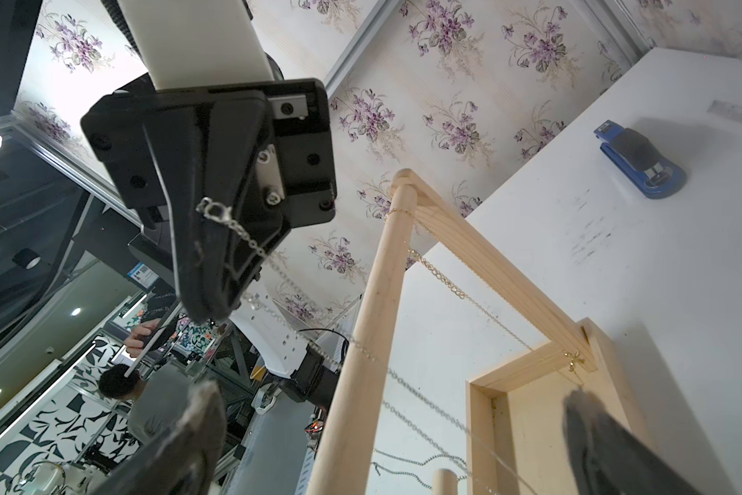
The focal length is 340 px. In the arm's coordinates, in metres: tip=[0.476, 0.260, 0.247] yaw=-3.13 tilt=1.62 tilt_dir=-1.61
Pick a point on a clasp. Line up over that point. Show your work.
Clasp: at (215, 211)
Spot straight below the gripper: below the image
Error right in the image ≈ -0.013 m
Error up in the image ≈ 0.041 m
Image right, in the arm's axes = (cos(yaw), sin(yaw)) = (cos(-3.13), sin(-3.13)) = (-1.000, -0.012)
Image up, in the arm's axes = (-sin(yaw), cos(yaw)) = (0.012, -1.000)
Move = error right × image right + error up × image up = -0.013 × (-1.000, -0.012) + 0.041 × (0.012, -1.000) = (0.013, -0.041) m
New position = tip + move = (0.476, 0.260) + (0.013, -0.041) = (0.489, 0.219) m
Distance to move = √(0.013² + (-0.041)²) = 0.043 m
Already lined up (within 0.02 m)? 0.043 ≥ 0.02, so no
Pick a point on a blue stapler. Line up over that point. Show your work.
Blue stapler: at (641, 156)
Spot straight below the gripper: below the image
Error right in the image ≈ 0.176 m
Error up in the image ≈ 0.294 m
Image right, in the arm's axes = (cos(yaw), sin(yaw)) = (cos(-3.13), sin(-3.13)) = (-1.000, -0.012)
Image up, in the arm's axes = (-sin(yaw), cos(yaw)) = (0.012, -1.000)
Move = error right × image right + error up × image up = 0.176 × (-1.000, -0.012) + 0.294 × (0.012, -1.000) = (-0.172, -0.296) m
New position = tip + move = (0.476, 0.260) + (-0.172, -0.296) = (0.304, -0.036) m
Distance to move = √((-0.172)² + (-0.296)²) = 0.342 m
Already lined up (within 0.02 m)? 0.342 ≥ 0.02, so no
